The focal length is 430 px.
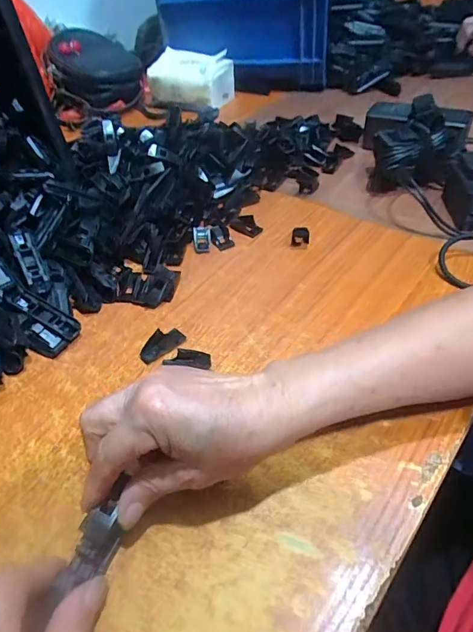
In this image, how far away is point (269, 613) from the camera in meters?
0.238

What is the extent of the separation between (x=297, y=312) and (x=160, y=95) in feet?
2.027

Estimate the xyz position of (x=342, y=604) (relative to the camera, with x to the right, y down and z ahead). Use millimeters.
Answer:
(59, 160, 237)

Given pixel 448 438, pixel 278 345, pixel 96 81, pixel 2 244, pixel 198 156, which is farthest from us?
pixel 96 81

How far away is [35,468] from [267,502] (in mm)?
174

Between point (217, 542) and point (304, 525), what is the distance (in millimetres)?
56

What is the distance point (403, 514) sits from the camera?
0.876 ft

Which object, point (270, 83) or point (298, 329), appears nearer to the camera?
point (298, 329)

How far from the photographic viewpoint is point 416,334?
271 mm

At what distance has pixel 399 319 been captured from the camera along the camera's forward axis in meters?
0.291

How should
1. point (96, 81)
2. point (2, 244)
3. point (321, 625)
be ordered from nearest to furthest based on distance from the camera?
point (321, 625)
point (2, 244)
point (96, 81)

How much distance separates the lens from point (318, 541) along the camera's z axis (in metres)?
0.260

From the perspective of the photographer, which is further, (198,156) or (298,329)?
(198,156)

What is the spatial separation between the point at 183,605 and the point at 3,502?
150 mm

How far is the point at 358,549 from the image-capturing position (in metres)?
0.255

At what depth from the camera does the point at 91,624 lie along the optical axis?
0.731ft

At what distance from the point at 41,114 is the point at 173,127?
15.9cm

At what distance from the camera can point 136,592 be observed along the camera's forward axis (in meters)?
0.253

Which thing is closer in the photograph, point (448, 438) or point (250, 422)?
point (250, 422)

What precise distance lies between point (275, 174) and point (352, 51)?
1.518ft

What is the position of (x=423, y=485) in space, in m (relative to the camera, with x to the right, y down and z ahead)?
(0.121, 0.110, 0.277)

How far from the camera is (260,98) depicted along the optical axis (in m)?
0.856

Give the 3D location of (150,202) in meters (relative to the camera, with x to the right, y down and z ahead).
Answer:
(-0.099, -0.131, 0.495)
